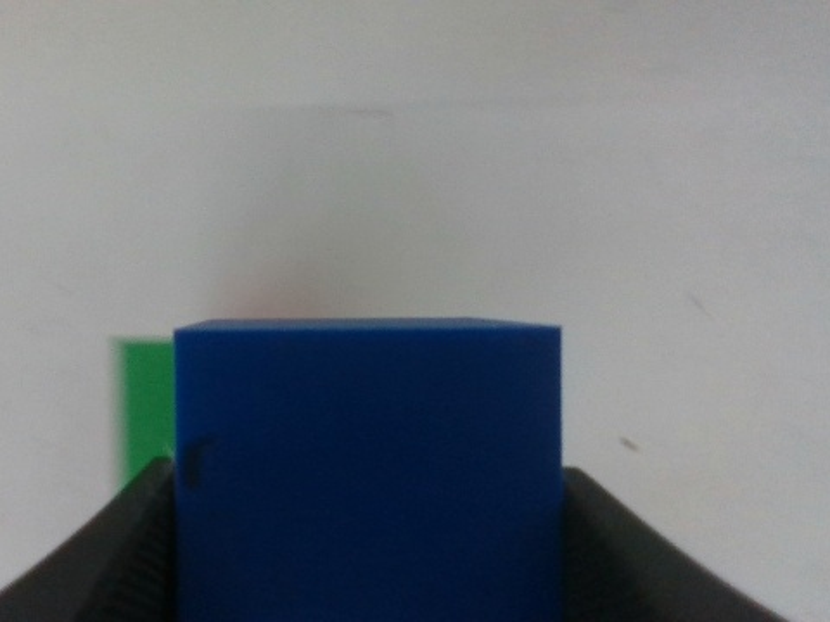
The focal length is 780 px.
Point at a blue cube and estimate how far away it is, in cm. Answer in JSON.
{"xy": [370, 484], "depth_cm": 10.2}
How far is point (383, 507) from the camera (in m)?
0.102
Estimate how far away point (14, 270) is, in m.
0.309
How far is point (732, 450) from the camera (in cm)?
29.8
